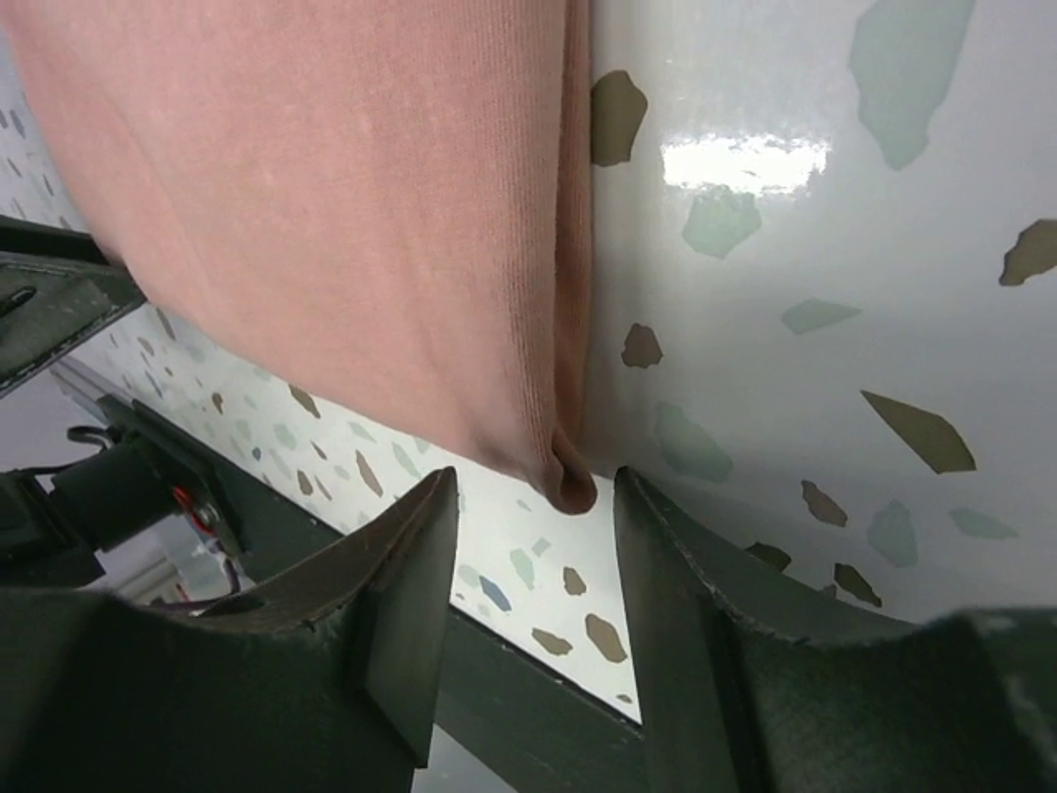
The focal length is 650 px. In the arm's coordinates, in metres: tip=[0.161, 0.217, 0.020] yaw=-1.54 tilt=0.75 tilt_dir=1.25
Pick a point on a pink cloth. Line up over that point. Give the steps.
Pink cloth: at (347, 182)
Going straight down, the gripper lands at: (535, 484)
Error right in the image: about -0.035 m
Error up in the image: about 0.065 m
Image right, in the arm's axes = (cos(yaw), sin(yaw)) = (cos(-1.54), sin(-1.54)) = (0.031, -1.000)
Image up, in the arm's axes = (-sin(yaw), cos(yaw)) = (1.000, 0.031)
Move = error right * image right + error up * image up = -0.035 * (0.031, -1.000) + 0.065 * (1.000, 0.031) = (0.064, 0.037) m
Goal = tip + move = (0.161, 0.217) + (0.064, 0.037) = (0.225, 0.254) m
Length of the move = sqrt(0.064^2 + 0.037^2) = 0.074 m
Lined up before the move (within 0.02 m)? 0.074 >= 0.02, so no
